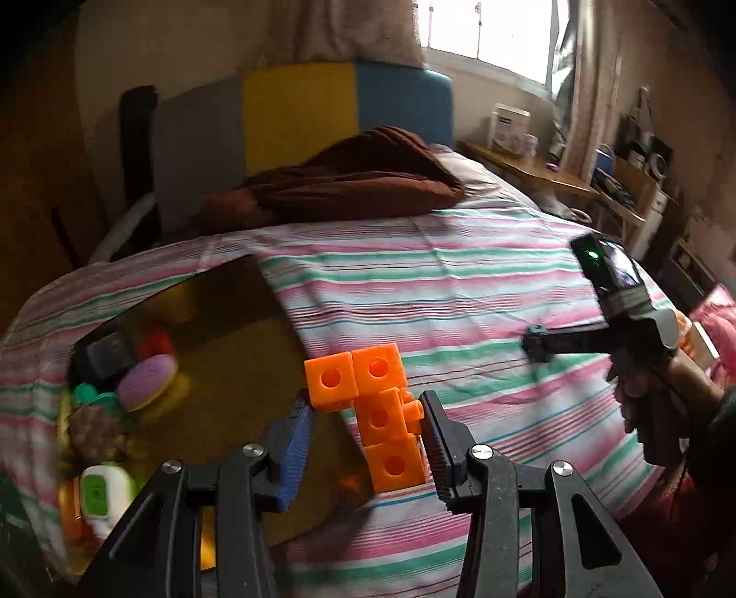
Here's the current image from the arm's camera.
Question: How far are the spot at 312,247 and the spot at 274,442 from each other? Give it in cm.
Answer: about 35.6 cm

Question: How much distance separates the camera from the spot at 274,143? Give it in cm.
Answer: about 76.3 cm

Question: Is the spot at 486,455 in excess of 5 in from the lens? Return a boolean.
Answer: false

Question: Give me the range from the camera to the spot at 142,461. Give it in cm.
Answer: about 17.7 cm

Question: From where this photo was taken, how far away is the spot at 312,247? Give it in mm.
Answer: about 399 mm

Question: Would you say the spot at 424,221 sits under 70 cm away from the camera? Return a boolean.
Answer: true

